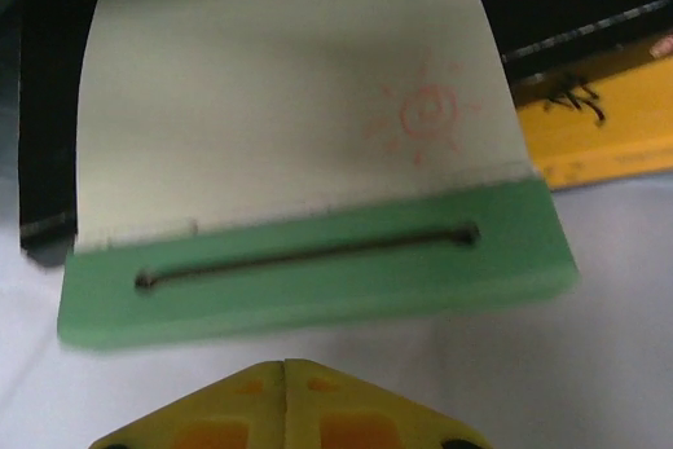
**Question:** Is the Euclidean distance from the gripper fingertips to the yellow book at pixel (615, 127) greater than 0.074 meters? Yes or no?
**Answer:** yes

**Question:** Getting the yellow book at pixel (615, 127) to the pale green notepad at pixel (313, 4) means moving it which way on screen, right or left?
**Answer:** left

**Question:** To get the yellow book at pixel (615, 127) onto the pale green notepad at pixel (313, 4), is the required image direction down or up?
**Answer:** up

